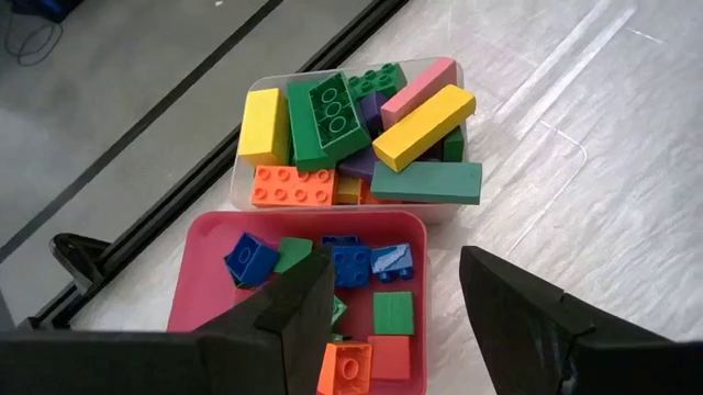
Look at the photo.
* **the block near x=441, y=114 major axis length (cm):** 8
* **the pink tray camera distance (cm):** 29
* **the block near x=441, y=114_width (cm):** 3
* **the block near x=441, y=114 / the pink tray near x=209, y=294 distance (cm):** 23
